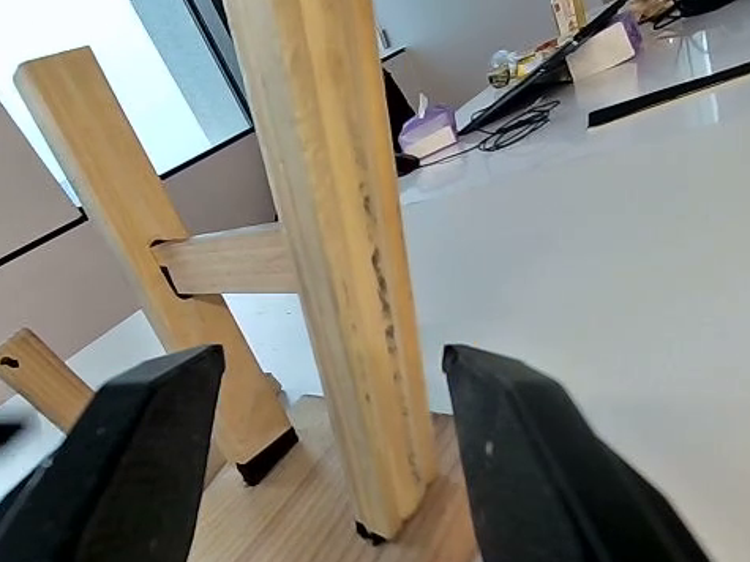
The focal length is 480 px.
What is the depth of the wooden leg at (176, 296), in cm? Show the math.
True size ≈ 21.2 cm
Edges: (48, 58), (264, 461)
Size in pixels = √((264 − 48)² + (461 − 58)²) = 457 px
Distance from the camera = focal length × true size ÷ size in pixels = 480 × 21.2 ÷ 457 = 22.3 cm
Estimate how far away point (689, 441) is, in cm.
18.1
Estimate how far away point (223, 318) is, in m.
0.244
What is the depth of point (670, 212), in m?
0.324
